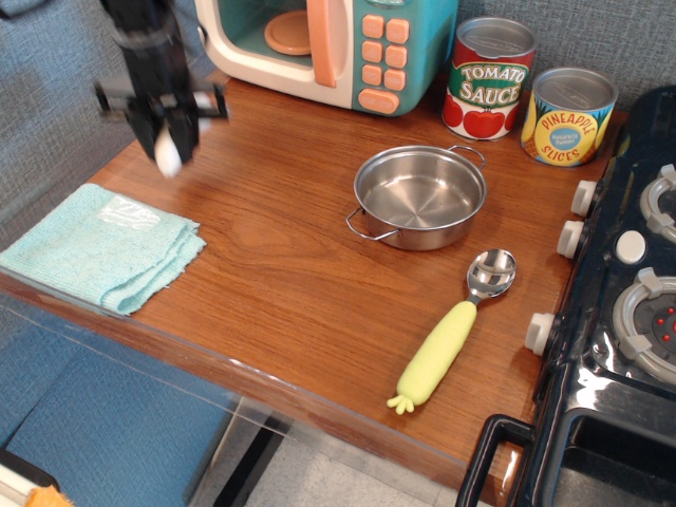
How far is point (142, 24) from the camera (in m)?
0.426
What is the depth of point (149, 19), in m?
0.424
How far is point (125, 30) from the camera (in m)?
0.429
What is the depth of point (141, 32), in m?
0.430
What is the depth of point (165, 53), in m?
0.449
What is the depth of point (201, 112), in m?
0.483
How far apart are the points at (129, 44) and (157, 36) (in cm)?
2.0
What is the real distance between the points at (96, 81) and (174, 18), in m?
0.075
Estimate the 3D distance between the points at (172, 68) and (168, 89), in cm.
1.6
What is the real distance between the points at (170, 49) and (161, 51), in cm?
1.9
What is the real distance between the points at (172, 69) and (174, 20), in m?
0.035
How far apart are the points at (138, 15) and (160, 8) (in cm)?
1.7
